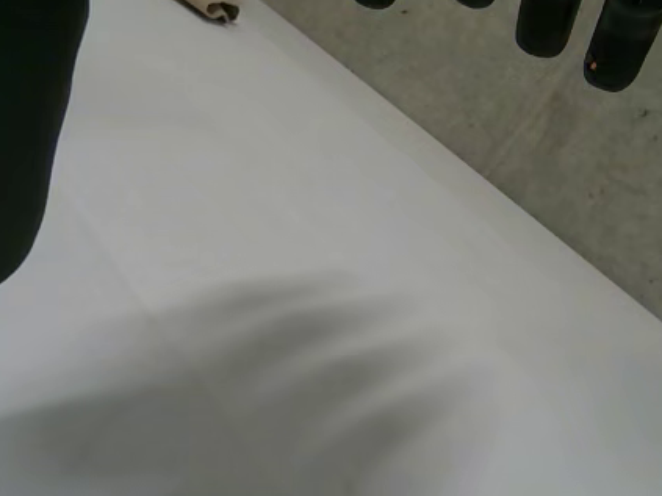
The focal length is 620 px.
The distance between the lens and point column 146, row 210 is twenty-five centimetres.
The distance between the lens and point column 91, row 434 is fifteen centimetres.
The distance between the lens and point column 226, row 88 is forty-three centimetres.
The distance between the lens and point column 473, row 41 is seventy centimetres.
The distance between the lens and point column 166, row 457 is sixteen centimetres.
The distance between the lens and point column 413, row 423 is twenty-three centimetres.
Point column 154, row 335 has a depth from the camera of nineteen centimetres.
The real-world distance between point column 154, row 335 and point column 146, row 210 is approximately seven centimetres.
